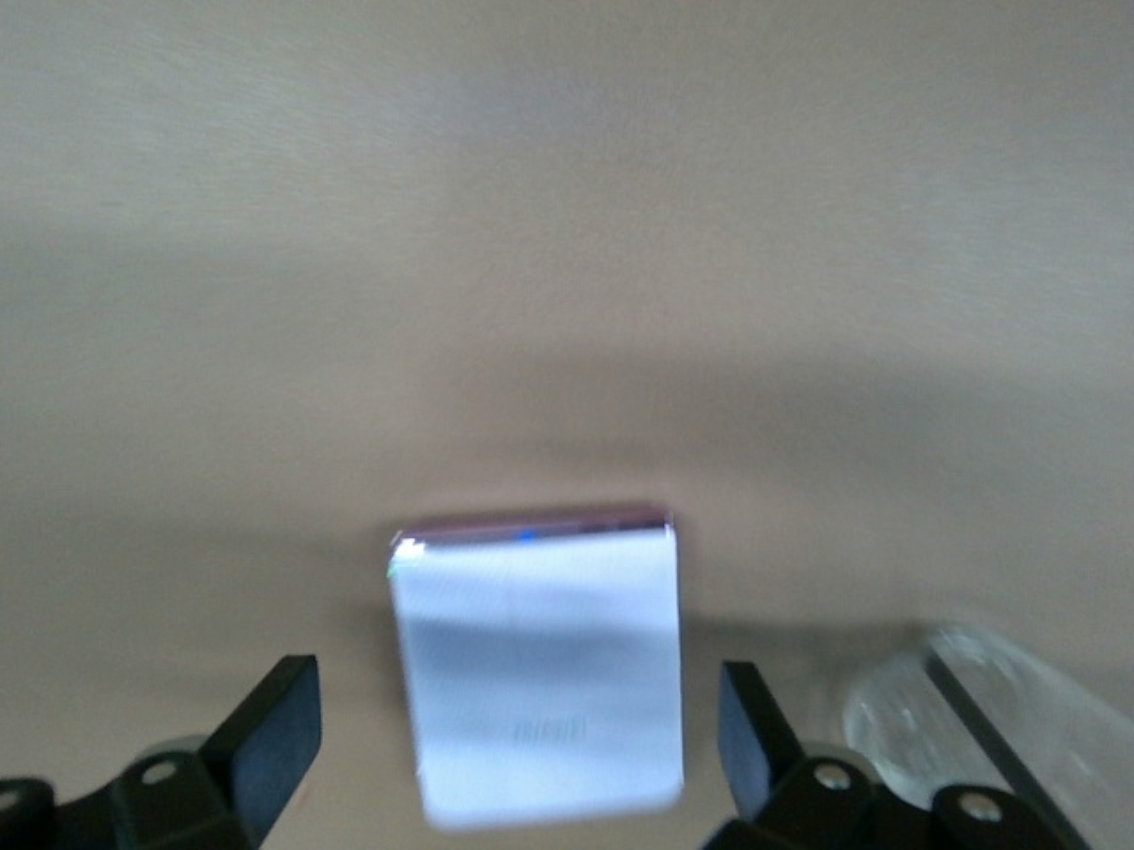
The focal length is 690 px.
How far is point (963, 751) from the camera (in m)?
0.208
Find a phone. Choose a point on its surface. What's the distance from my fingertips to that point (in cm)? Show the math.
Where the fingertips would meet: at (526, 677), depth: about 16.4 cm
Phone: at (541, 636), depth: about 18.3 cm
Forward = object depth - fingertip depth = 18.3 - 16.4 = 1.9 cm
Right of the fingertips: about 0.3 cm
Down from the fingertips: about -0.4 cm
Total distance = sqrt(forward^2 + right^2 + down^2) = sqrt(1.9^2 + 0.3^2 + (-0.4)^2) = 2.0 cm
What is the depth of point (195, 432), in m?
0.182
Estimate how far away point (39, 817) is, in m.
0.098
